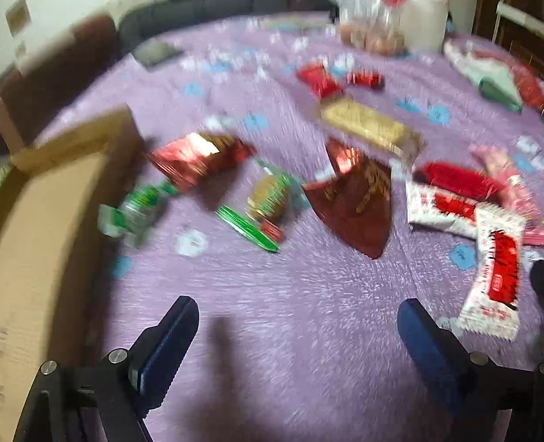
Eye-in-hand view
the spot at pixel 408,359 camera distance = 0.103 m
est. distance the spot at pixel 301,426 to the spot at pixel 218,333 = 0.060 m
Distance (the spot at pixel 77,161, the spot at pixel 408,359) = 0.333 m
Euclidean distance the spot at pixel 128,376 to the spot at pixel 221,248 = 0.096 m
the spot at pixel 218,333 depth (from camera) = 0.125 m
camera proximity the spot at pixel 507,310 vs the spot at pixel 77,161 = The spot at pixel 507,310
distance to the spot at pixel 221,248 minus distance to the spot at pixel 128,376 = 0.089 m
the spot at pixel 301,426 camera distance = 0.093 m
